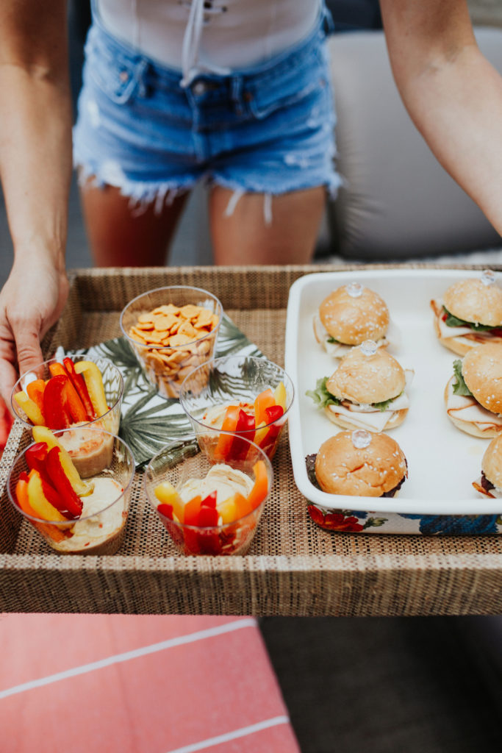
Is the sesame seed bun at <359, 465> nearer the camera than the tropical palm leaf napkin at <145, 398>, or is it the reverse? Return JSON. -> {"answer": "sesame seed bun"}
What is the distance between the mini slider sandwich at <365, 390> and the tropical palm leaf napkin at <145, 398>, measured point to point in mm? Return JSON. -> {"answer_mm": 176}
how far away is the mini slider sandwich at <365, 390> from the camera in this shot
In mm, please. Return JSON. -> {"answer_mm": 648}
